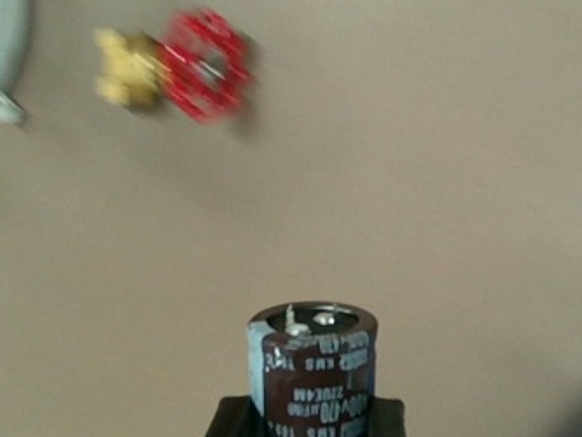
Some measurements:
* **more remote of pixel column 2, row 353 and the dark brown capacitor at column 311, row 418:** pixel column 2, row 353
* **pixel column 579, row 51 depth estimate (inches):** 12
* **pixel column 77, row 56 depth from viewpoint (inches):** 15
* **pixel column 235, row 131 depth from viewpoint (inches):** 14
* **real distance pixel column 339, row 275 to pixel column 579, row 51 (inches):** 6
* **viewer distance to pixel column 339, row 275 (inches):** 14
